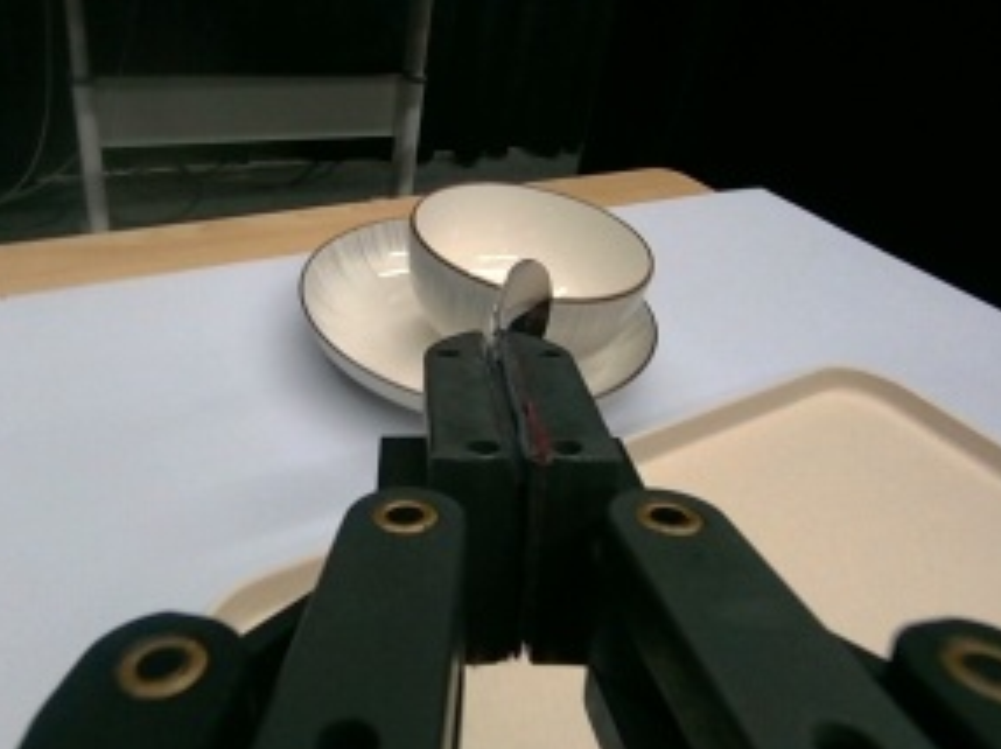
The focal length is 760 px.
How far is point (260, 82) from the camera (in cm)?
171.5
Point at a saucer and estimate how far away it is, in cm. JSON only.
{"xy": [362, 313], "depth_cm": 40.2}
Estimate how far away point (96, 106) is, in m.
1.546
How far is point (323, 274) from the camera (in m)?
0.400
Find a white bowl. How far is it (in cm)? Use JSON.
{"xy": [484, 225], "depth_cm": 39.3}
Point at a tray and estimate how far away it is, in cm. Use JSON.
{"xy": [915, 526], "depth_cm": 32.9}
